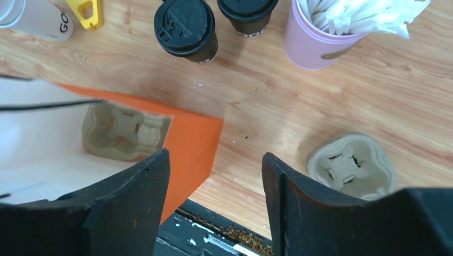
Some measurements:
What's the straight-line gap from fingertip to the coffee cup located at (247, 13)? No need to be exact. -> approx. 0.23 m
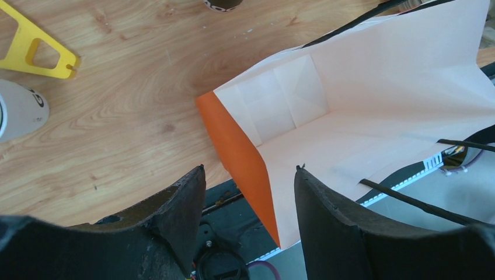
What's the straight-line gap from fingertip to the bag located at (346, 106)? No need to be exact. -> approx. 0.29 m
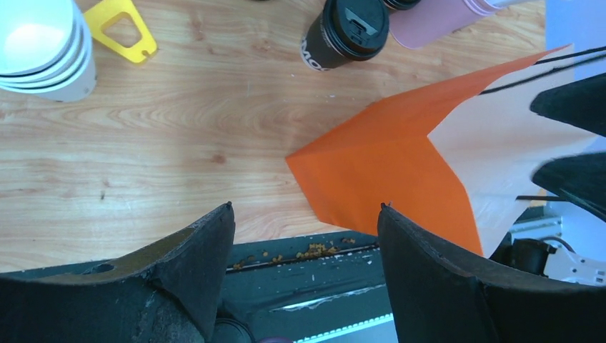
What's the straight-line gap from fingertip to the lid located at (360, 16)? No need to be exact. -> approx. 0.30 m
